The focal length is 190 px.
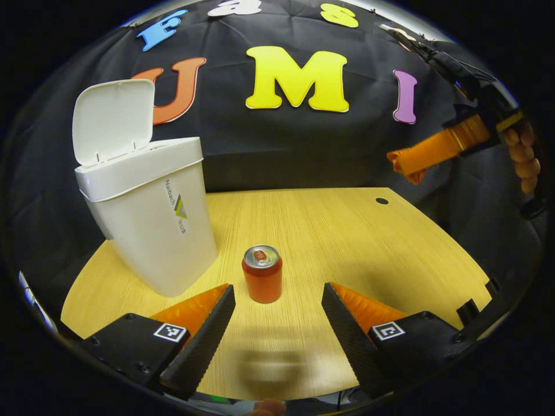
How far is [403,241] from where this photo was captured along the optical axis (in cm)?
41.7

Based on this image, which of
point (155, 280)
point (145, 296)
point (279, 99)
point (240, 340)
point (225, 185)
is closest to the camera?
point (240, 340)

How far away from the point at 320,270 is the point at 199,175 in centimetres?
30.0

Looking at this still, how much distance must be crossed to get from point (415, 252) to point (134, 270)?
0.619 metres

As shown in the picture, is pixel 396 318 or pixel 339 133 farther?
pixel 339 133

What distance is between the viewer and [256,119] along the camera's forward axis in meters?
0.504

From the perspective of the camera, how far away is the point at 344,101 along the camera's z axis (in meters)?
0.480

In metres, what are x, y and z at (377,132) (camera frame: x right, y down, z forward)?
(0.358, -0.311, 0.544)

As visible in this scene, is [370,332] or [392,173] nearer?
[370,332]

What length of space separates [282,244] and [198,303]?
327 mm

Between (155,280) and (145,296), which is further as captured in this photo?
(145,296)

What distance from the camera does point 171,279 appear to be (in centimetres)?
25.0

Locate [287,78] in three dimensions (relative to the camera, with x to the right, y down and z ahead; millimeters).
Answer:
(26, -449, 430)

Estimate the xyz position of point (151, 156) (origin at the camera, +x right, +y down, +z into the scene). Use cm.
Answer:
(-15.2, -7.2, 17.7)

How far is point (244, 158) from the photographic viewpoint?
580 millimetres

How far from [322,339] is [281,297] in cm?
11.1

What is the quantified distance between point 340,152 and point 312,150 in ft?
0.338

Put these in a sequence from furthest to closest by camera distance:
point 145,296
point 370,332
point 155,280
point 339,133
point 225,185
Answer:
point 225,185 → point 339,133 → point 145,296 → point 155,280 → point 370,332

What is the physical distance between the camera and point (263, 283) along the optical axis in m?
0.239

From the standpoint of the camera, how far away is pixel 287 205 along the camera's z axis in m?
0.591

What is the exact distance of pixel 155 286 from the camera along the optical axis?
0.779 ft

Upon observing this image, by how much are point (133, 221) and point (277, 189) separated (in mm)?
566

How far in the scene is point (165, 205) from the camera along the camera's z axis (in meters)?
0.222
